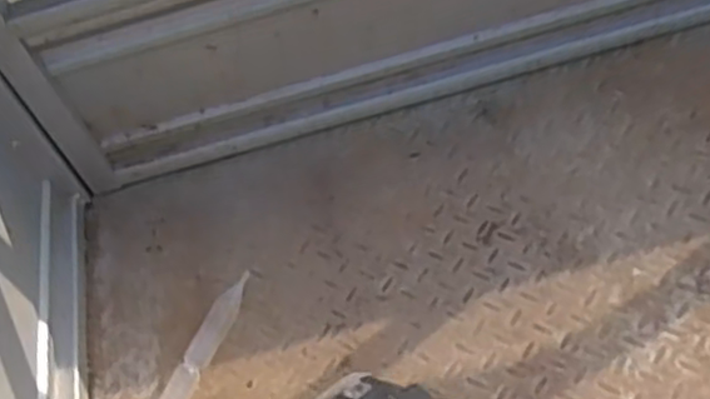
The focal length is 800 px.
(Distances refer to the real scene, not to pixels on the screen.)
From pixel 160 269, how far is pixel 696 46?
29.77 inches

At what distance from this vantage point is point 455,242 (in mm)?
949

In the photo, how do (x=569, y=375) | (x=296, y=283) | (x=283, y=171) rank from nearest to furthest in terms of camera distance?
(x=569, y=375), (x=296, y=283), (x=283, y=171)

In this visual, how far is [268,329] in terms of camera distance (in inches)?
36.21

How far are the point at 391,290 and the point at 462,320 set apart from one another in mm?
91

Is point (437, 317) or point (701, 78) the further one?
point (701, 78)

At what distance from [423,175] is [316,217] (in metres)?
0.146

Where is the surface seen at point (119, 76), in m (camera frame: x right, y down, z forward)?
(-0.293, -0.153, 0.989)

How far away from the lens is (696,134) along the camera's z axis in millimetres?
985

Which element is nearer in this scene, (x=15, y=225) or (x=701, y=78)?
(x=15, y=225)

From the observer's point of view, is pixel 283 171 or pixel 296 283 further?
pixel 283 171

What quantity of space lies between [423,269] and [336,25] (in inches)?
12.54

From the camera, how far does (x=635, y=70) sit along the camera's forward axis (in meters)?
1.056

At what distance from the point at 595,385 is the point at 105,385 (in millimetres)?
549

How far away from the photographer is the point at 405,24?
1.016 meters

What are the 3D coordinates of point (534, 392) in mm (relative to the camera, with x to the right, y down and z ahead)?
(187, 201, 831)

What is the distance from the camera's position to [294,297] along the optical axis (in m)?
0.939

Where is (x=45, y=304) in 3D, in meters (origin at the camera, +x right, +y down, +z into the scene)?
(-0.366, 0.124, 0.926)

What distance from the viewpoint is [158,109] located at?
104.1cm

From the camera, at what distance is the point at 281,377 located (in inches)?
34.76

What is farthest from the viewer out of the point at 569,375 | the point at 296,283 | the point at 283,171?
the point at 283,171

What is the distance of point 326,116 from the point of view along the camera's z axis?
3.547 feet

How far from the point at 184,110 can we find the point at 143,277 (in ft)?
0.740
